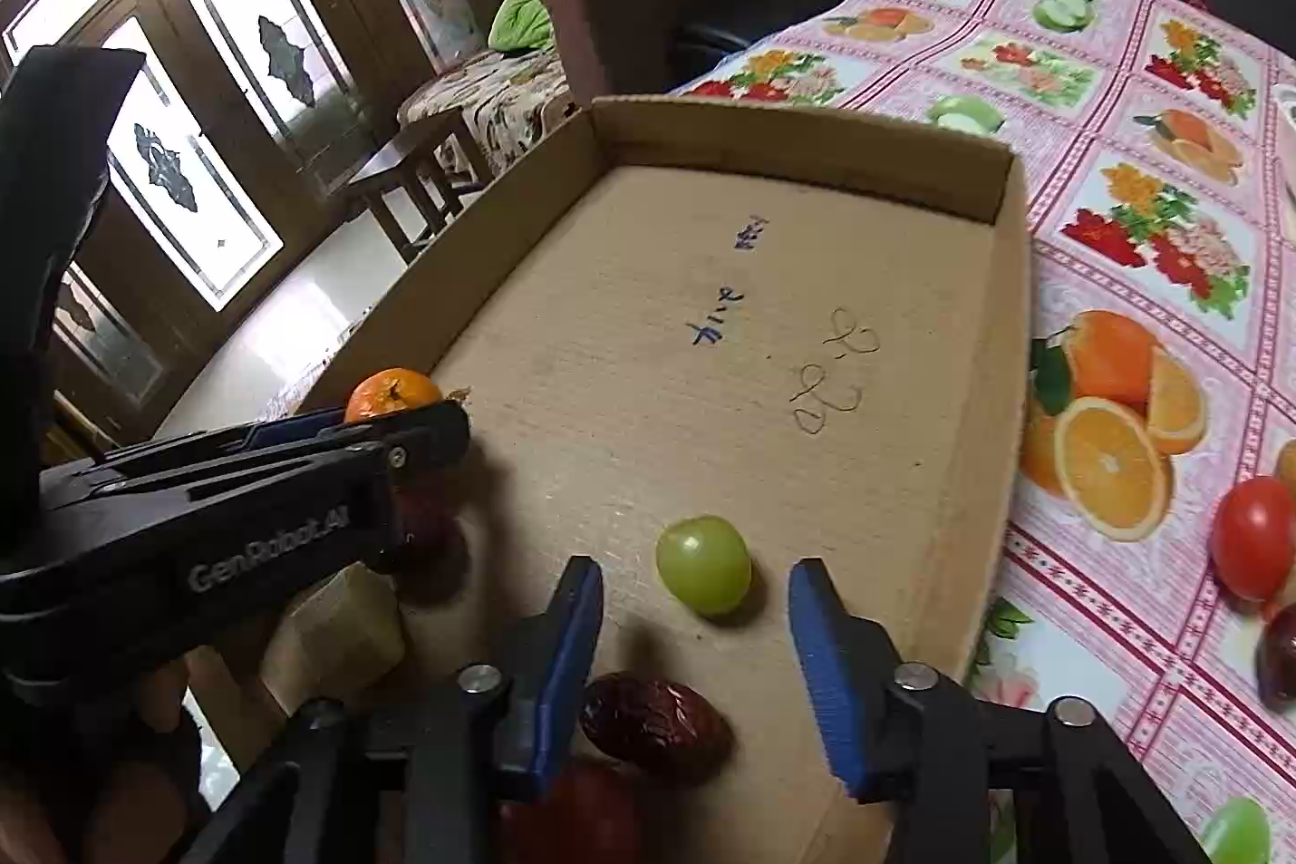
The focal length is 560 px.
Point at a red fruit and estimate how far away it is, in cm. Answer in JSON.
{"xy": [574, 825], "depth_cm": 9.1}
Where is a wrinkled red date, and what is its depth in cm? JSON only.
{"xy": [655, 725], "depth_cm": 10.8}
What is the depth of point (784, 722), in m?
0.119
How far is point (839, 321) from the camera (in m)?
0.181
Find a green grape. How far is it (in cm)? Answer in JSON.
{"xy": [705, 564], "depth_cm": 12.6}
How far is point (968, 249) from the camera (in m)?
0.191
